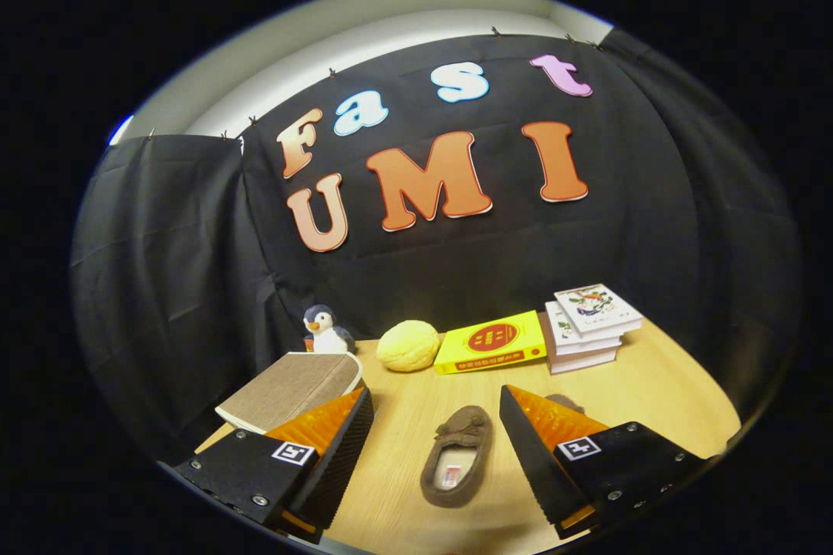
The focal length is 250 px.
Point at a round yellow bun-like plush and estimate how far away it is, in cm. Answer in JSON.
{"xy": [409, 341], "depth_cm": 60.0}
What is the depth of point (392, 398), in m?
0.517
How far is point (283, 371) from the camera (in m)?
0.423
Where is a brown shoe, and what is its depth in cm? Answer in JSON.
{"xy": [457, 457], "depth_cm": 30.7}
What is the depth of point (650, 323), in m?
0.516
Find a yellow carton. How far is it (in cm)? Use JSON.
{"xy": [502, 341], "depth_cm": 56.3}
